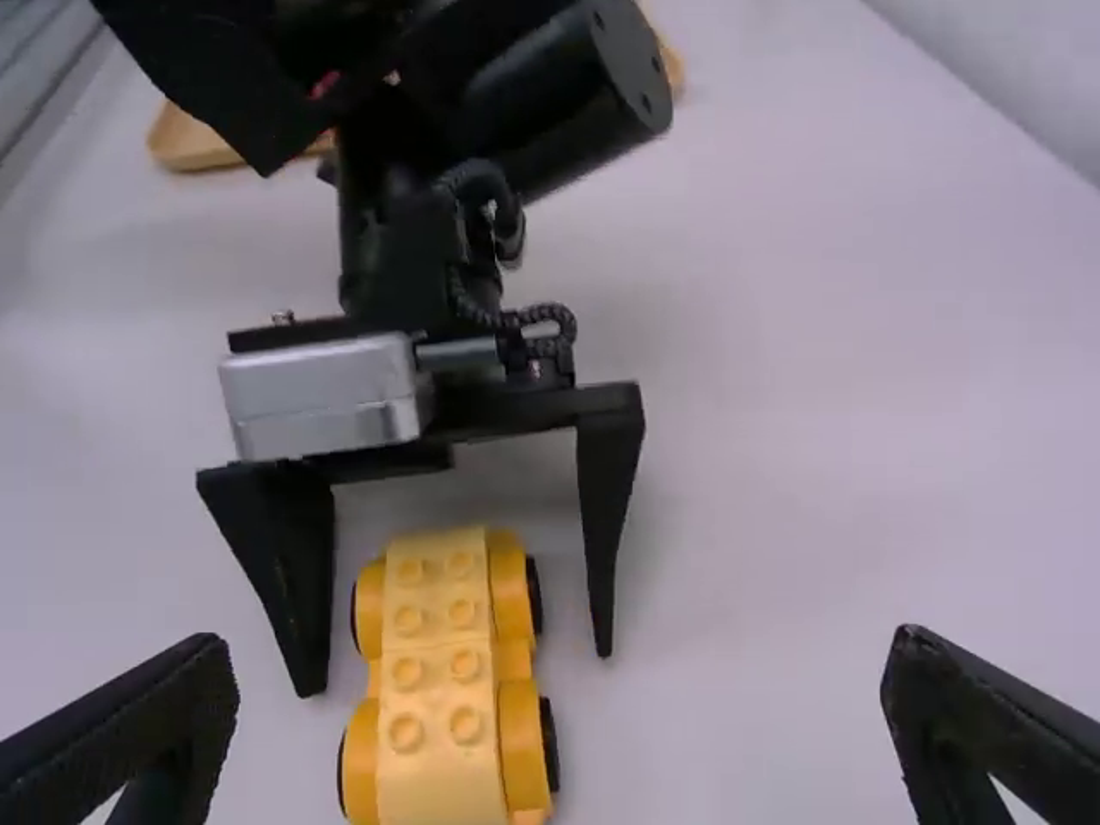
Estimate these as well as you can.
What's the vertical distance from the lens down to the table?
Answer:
22.9 cm
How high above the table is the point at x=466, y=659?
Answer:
4.1 cm
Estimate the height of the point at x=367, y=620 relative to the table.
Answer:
3.2 cm
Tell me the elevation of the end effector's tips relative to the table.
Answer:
13.4 cm
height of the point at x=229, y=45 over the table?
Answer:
15.6 cm
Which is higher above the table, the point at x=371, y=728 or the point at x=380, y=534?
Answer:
the point at x=371, y=728
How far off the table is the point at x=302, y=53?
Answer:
15.1 cm
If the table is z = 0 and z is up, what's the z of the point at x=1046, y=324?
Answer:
0.0 cm
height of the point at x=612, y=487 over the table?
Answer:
5.6 cm
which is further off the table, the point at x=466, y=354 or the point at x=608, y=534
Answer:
the point at x=466, y=354
